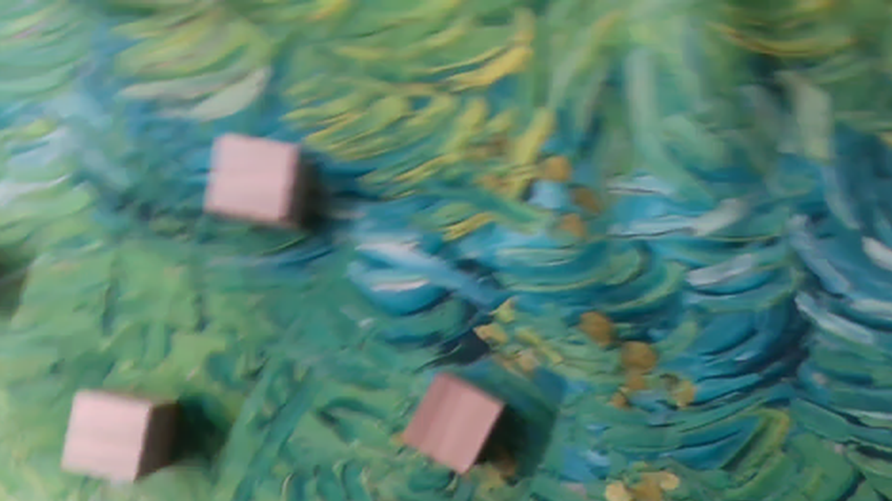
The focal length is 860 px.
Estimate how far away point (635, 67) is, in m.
0.342
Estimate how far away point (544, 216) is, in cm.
34.4
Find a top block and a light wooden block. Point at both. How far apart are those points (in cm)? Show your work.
Top block: pixel (254, 183), depth ≈ 32.9 cm
Light wooden block: pixel (122, 425), depth ≈ 32.6 cm
Difference in the image plane ≈ 10.4 cm
Depth difference = 32.9 - 32.6 = 0.3 cm
Distance = √(difference in the image plane² + depth difference²) = √(10.4² + 0.3²) = 10.4 cm
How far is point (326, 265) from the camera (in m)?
0.350
